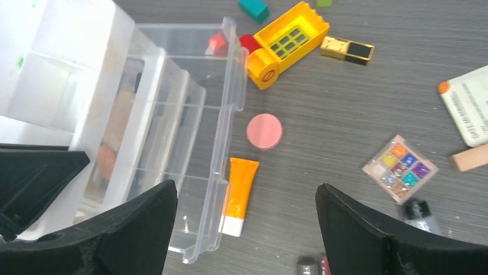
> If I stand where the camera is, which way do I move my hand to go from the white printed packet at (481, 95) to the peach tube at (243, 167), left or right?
Left.
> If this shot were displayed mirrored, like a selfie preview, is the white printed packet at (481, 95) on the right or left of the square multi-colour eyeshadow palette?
Left.
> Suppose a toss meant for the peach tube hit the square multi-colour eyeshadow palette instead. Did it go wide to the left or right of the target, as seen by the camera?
Right.
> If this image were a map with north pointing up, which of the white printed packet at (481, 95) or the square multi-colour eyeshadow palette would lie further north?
The white printed packet.
